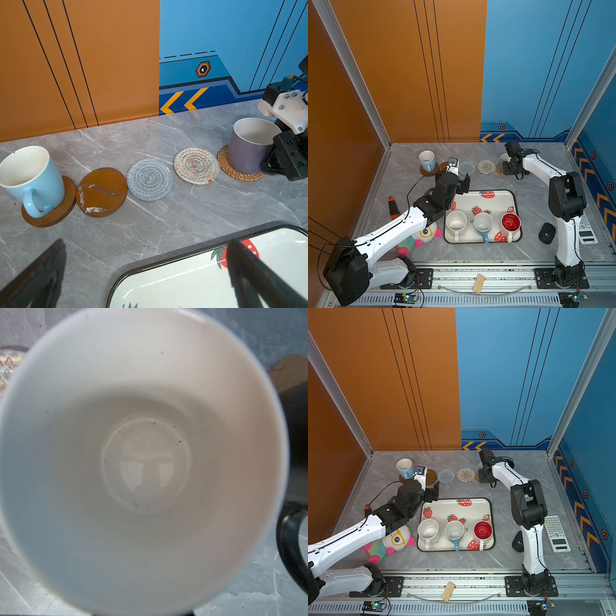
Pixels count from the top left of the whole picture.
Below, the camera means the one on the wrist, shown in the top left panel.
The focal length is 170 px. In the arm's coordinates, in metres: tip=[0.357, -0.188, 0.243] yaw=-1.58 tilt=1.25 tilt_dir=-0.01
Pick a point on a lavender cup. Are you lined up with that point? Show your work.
Lavender cup: pixel (245, 152)
Going straight down, the gripper lands at: (147, 304)
Gap right in the picture ~ 0.200 m
Gap up in the picture ~ 0.211 m
Picture right, in the arm's axes = (cos(yaw), sin(yaw)) = (cos(-1.58), sin(-1.58)) = (-0.009, -1.000)
Picture up, in the arm's axes = (-sin(yaw), cos(yaw)) = (1.000, -0.009)
Move = gap right * picture right + gap up * picture up = 0.200 * (-0.009, -1.000) + 0.211 * (1.000, -0.009) = (0.209, -0.202) m
New position = tip + move = (0.357, -0.188) + (0.209, -0.202) = (0.566, -0.390) m
Distance to move = sqrt(0.209**2 + (-0.202)**2) = 0.291 m
Lined up (within 0.02 m)? 0.291 >= 0.02, so no
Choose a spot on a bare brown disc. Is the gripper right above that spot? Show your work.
Bare brown disc: pixel (102, 192)
Going straight down, the gripper lands at: (147, 304)
Gap right in the picture ~ -0.094 m
Gap up in the picture ~ 0.173 m
Picture right, in the arm's axes = (cos(yaw), sin(yaw)) = (cos(-1.58), sin(-1.58)) = (-0.009, -1.000)
Picture up, in the arm's axes = (-sin(yaw), cos(yaw)) = (1.000, -0.009)
Move = gap right * picture right + gap up * picture up = -0.094 * (-0.009, -1.000) + 0.173 * (1.000, -0.009) = (0.174, 0.092) m
New position = tip + move = (0.357, -0.188) + (0.174, 0.092) = (0.531, -0.096) m
Distance to move = sqrt(0.174**2 + 0.092**2) = 0.197 m
Lined up (within 0.02 m)? 0.197 >= 0.02, so no
